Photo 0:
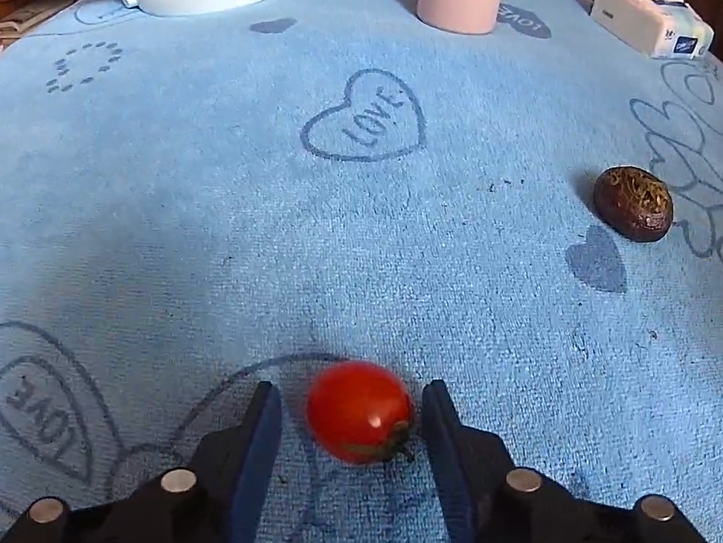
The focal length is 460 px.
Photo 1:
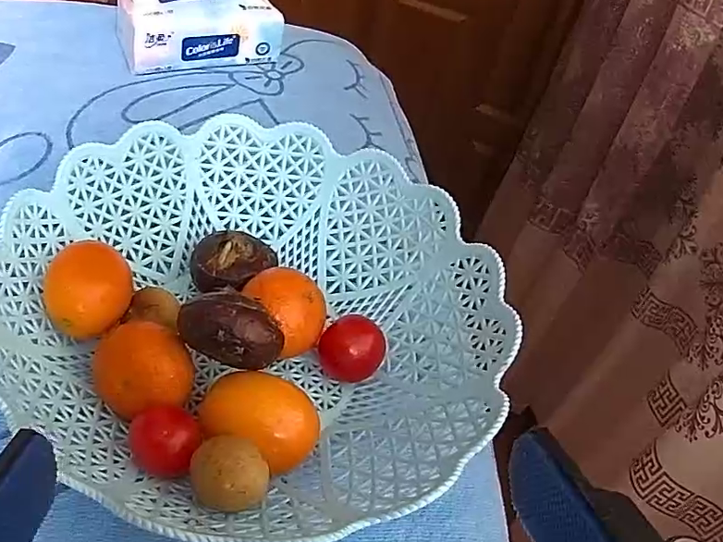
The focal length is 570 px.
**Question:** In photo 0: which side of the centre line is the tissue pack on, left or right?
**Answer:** Right.

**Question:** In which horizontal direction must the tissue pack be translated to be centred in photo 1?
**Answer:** Right.

